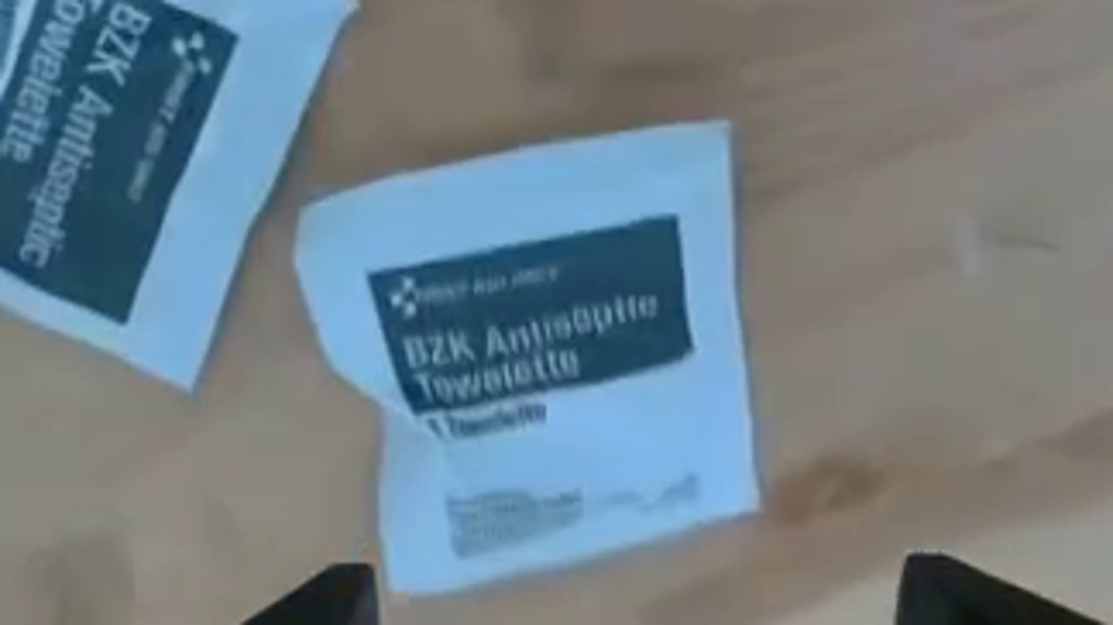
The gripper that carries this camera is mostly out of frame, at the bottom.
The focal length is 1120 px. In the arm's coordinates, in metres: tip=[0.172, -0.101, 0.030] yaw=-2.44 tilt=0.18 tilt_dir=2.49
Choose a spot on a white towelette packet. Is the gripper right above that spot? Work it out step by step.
White towelette packet: at (537, 355)
Going straight down, the gripper lands at: (597, 411)
Error right in the picture ≈ -0.008 m
Error up in the picture ≈ 0.008 m
Picture right, in the arm's axes = (cos(yaw), sin(yaw)) = (cos(-2.44), sin(-2.44)) = (-0.764, -0.645)
Picture up, in the arm's axes = (-sin(yaw), cos(yaw)) = (0.645, -0.764)
Move = error right * picture right + error up * picture up = -0.008 * (-0.764, -0.645) + 0.008 * (0.645, -0.764) = (0.011, -0.001) m
Goal = tip + move = (0.172, -0.101) + (0.011, -0.001) = (0.183, -0.102) m
Length of the move = sqrt(0.011^2 + (-0.001)^2) = 0.011 m
Lined up (within 0.02 m)? 0.011 < 0.02, so yes
